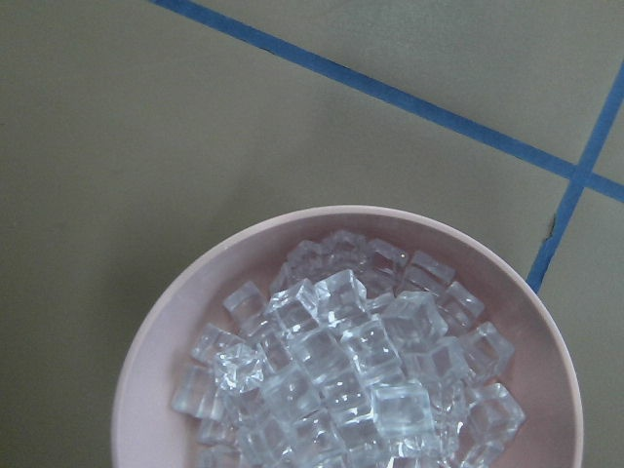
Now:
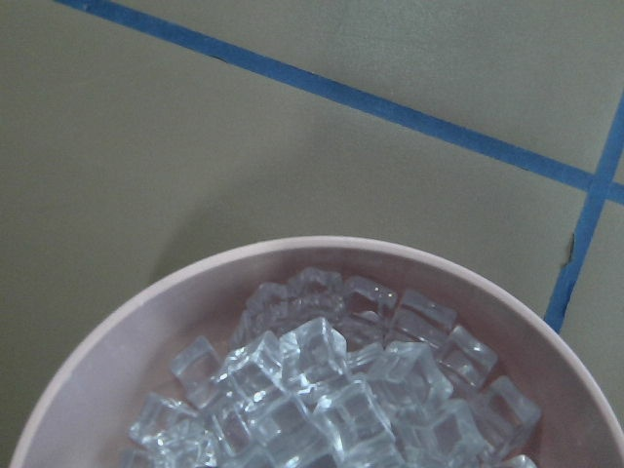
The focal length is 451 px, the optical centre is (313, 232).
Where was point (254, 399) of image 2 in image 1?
[293, 330]
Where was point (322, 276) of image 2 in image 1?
[351, 237]
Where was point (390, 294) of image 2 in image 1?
[403, 255]
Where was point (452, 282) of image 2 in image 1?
[454, 245]
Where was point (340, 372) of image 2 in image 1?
[363, 310]
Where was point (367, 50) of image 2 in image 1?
[393, 49]
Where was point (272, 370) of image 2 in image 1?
[310, 307]
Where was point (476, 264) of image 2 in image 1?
[473, 235]
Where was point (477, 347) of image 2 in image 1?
[469, 299]
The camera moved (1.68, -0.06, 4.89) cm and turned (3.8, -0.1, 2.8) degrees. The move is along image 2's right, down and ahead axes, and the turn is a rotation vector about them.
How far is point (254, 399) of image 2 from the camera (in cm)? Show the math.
Match in image 1: (293, 330)
Lens distortion: small
Without the rotation = (293, 330) rotated by (-3.8, 0.1, -2.8) degrees = (299, 363)
Disparity in x = 299 - 254 = 45 px
Pixels from centre = 299 - 313 = -14 px
Depth = (focal length × move right - pixels from centre × move ahead) / disparity = (451 × 1.68 - (-14) × 4.89) / 45 = (757.68 - (-68.46)) / 45 = 826.14 / 45 = 18.4 cm
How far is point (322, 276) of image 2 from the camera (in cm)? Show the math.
Match in image 1: (351, 237)
Lens distortion: small
Without the rotation = (351, 237) rotated by (-3.8, 0.1, -2.8) degrees = (353, 265)
Disparity in x = 353 - 322 = 31 px
Pixels from centre = 353 - 313 = 40 px
Depth = (focal length × move right - pixels from centre × move ahead) / disparity = (451 × 1.68 - 40 × 4.89) / 31 = (757.68 - 195.6) / 31 = 562.08 / 31 = 18.1 cm
